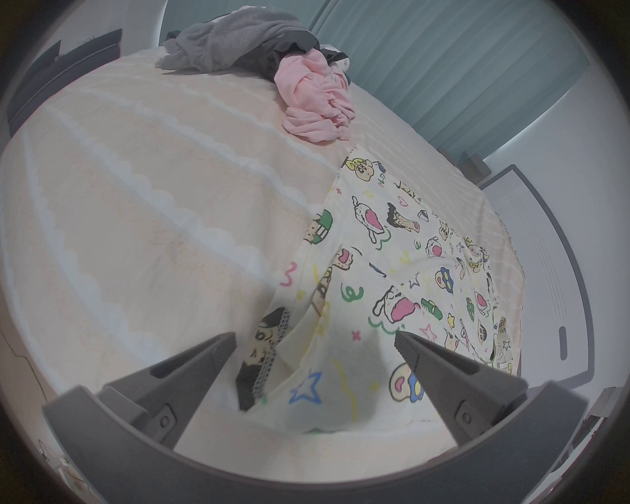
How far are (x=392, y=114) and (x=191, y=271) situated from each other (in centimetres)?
113.9

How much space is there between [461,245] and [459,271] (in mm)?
90

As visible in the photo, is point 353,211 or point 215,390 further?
point 353,211

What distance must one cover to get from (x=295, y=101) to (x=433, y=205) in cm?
34.1

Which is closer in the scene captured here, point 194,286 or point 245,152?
point 194,286

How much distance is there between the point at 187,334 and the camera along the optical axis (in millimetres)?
75

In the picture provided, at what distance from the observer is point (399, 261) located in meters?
0.171

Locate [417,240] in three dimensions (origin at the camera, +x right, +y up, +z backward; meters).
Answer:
(0.142, 0.016, -0.212)

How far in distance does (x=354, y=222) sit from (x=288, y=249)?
0.254ft

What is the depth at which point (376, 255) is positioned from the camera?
15.6cm

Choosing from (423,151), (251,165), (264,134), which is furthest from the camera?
(423,151)

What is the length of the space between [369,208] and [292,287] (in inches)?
5.21

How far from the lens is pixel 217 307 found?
0.088 m

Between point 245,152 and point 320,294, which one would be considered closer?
point 320,294

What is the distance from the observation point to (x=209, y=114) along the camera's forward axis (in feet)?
0.483

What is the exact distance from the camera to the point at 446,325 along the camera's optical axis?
0.166 metres

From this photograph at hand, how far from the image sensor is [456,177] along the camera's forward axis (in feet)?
2.335

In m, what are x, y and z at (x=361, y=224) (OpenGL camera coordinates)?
(0.049, 0.028, -0.169)

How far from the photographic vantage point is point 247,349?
3.39 inches

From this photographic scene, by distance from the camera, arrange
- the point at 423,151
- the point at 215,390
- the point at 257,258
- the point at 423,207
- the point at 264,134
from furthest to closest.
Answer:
the point at 423,151 > the point at 423,207 > the point at 264,134 > the point at 257,258 > the point at 215,390

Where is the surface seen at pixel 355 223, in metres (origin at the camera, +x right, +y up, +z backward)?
(0.041, 0.029, -0.166)

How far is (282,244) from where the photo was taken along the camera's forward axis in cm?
12.5

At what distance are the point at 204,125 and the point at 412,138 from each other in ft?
2.765
